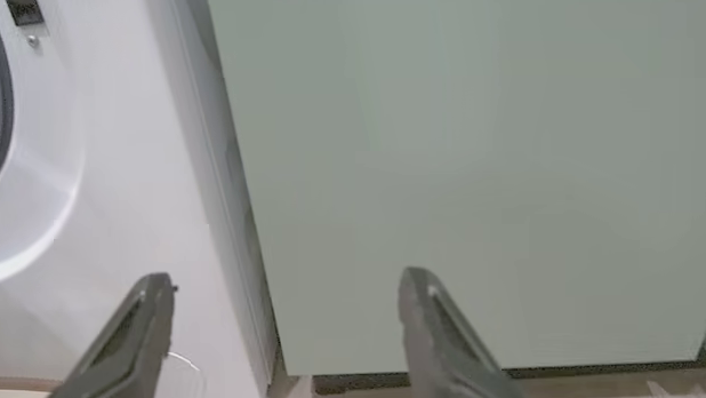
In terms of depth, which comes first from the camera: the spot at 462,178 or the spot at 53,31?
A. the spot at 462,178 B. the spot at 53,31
B
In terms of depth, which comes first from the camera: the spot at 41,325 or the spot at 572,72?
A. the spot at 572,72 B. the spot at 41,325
A
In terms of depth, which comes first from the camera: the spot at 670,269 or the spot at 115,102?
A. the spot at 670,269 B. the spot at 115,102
B
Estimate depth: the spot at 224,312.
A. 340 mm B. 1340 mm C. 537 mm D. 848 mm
C
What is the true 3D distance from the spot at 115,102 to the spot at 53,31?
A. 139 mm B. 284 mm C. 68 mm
C
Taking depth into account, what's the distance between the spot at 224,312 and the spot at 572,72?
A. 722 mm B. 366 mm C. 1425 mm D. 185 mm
B
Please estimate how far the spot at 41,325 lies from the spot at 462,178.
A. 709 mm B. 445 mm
B
